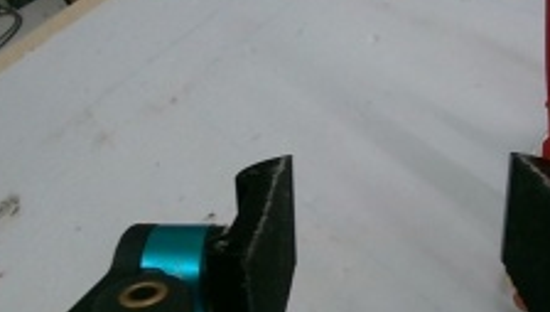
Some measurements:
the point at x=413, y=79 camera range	307 mm
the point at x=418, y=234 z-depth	241 mm
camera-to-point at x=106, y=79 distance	433 mm
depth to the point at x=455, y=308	212 mm
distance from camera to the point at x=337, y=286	240 mm
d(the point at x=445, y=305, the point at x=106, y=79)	319 mm
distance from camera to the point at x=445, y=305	214 mm
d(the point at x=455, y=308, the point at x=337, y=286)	54 mm
